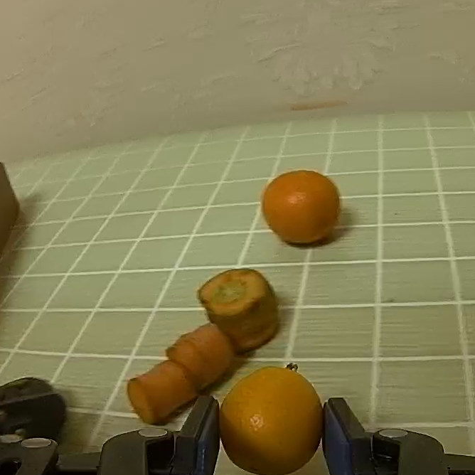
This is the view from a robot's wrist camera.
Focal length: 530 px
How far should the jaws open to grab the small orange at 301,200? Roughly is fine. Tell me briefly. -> Measured across, the small orange at 301,200 comes to 4 centimetres.
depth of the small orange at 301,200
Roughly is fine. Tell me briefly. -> The small orange at 301,200 has a depth from the camera of 28 centimetres.
